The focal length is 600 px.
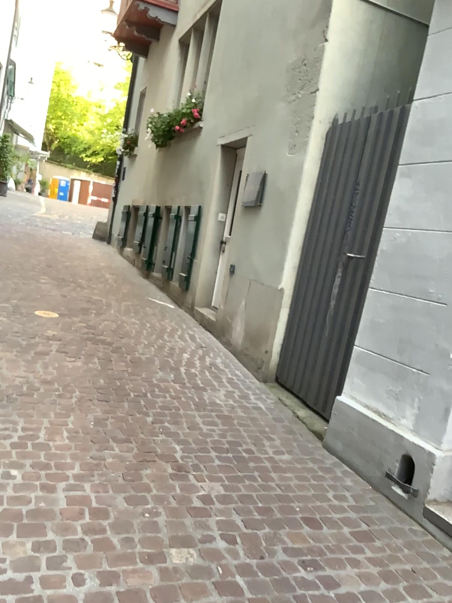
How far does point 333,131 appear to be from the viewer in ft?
14.7

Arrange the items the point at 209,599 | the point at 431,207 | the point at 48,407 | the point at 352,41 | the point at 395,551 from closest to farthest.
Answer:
the point at 209,599 < the point at 395,551 < the point at 431,207 < the point at 48,407 < the point at 352,41

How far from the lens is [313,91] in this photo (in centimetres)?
468

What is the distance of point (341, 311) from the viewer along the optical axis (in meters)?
3.96

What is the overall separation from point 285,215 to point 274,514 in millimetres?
2724

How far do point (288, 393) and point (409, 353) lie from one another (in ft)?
5.15

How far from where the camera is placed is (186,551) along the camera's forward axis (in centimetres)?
224

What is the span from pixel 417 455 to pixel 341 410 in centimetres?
72

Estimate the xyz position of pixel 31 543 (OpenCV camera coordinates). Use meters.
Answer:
(-0.69, 0.86, 2.14)

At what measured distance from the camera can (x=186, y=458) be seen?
3086mm

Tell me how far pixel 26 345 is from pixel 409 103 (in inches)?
122

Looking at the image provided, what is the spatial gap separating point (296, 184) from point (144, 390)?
1958mm

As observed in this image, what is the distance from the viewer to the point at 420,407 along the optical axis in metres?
2.98

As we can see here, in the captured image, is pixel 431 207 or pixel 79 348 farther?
pixel 79 348

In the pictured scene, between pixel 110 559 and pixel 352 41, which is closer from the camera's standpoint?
pixel 110 559

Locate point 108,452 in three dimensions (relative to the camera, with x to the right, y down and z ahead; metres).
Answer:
(-0.58, 0.75, 2.98)

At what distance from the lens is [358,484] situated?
314cm

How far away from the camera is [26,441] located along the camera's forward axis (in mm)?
2933

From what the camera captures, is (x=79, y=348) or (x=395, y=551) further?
(x=79, y=348)

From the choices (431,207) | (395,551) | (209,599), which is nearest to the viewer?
(209,599)

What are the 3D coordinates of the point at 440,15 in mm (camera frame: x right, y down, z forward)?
(1157, -1540, 3261)

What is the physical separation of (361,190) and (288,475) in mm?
1961

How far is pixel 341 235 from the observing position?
414 centimetres
